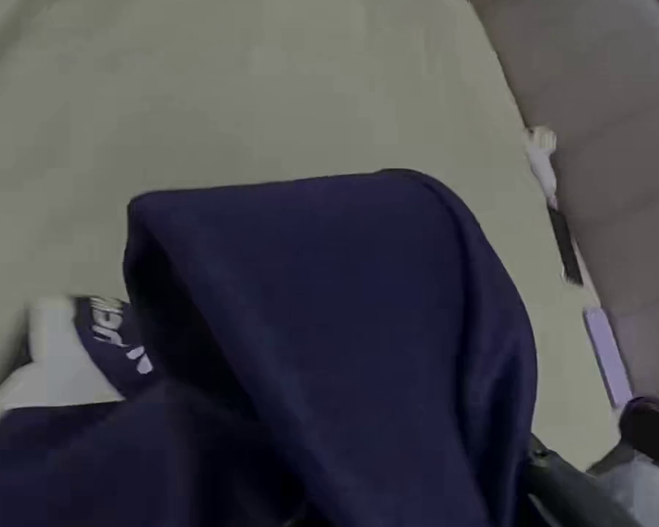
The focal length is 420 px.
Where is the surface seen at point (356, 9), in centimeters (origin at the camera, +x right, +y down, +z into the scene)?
(1.4, -34.7, 51.2)

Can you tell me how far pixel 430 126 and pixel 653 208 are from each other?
393mm

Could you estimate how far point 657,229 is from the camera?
0.51 meters

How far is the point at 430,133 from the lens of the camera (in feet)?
1.62

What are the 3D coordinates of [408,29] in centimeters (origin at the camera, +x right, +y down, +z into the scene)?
(10.2, -36.9, 58.6)

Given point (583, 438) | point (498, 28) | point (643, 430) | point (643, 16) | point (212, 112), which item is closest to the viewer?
point (643, 430)

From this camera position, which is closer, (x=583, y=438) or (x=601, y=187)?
(x=583, y=438)

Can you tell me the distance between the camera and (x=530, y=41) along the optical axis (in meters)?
0.74

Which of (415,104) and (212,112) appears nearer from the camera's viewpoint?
(212,112)

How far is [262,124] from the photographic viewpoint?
339 mm

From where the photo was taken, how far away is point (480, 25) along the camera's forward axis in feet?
2.85

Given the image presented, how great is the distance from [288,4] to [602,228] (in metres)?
0.59

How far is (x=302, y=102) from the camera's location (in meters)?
0.38

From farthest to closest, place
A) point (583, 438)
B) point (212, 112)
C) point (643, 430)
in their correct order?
point (583, 438)
point (212, 112)
point (643, 430)

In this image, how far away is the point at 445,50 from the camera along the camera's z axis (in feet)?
2.11

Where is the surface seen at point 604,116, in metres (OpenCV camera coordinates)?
(0.469, -0.271, 0.592)

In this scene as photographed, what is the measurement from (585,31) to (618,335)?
605 mm

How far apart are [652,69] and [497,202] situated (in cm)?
40.9

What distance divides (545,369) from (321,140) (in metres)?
0.35

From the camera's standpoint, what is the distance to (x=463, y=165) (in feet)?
1.67

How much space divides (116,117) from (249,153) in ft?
0.35

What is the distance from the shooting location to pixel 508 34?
79.2 cm

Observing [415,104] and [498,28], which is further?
[498,28]
